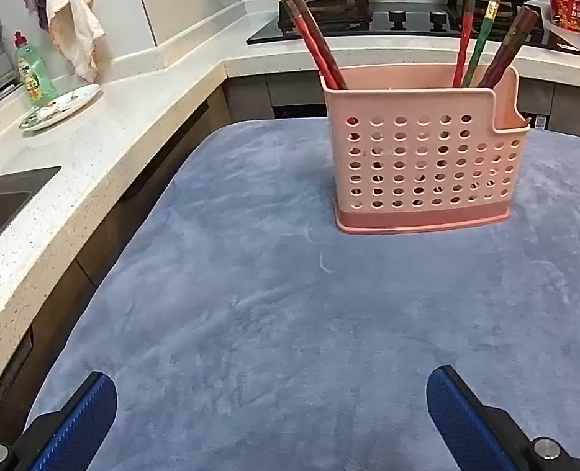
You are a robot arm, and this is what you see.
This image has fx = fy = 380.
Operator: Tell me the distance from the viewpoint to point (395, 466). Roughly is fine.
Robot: Close to 21 centimeters.
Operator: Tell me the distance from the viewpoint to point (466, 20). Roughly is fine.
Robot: Close to 28 centimeters.
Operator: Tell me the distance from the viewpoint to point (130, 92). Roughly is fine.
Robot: Close to 68 centimeters.
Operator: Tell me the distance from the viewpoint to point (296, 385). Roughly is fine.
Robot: Close to 26 centimeters.
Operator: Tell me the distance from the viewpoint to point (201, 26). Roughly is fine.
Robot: Close to 88 centimeters.
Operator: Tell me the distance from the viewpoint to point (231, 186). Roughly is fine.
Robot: Close to 46 centimeters.
